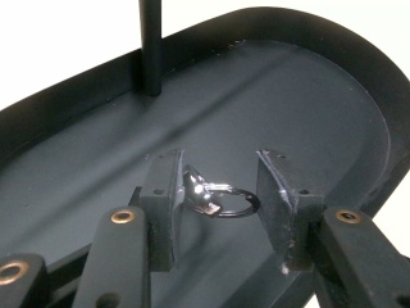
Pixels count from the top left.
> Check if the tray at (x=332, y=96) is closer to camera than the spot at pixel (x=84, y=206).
no
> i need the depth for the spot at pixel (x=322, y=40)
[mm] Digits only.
236
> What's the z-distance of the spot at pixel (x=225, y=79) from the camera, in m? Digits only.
0.210
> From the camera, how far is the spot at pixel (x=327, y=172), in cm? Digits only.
18.0
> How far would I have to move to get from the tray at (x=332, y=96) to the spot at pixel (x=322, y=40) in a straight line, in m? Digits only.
0.053
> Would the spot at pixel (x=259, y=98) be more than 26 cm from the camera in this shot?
no
